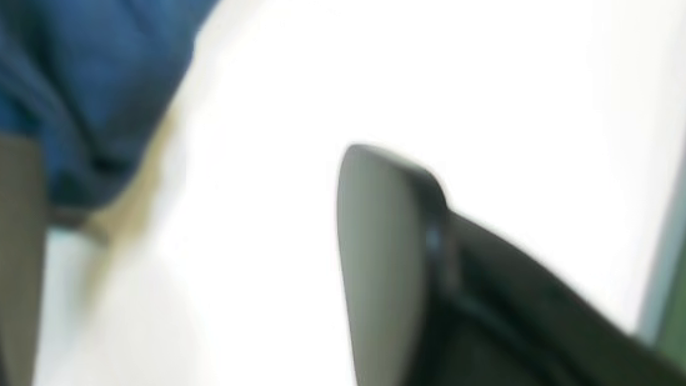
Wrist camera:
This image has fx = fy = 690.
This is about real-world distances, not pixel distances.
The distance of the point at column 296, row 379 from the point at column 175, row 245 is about 0.044 m.
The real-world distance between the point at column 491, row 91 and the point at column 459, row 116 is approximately 0.010 m.
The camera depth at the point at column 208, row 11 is 0.136 m.
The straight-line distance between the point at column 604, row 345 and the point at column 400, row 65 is 0.098 m.
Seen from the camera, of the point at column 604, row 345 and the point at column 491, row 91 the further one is the point at column 491, row 91.
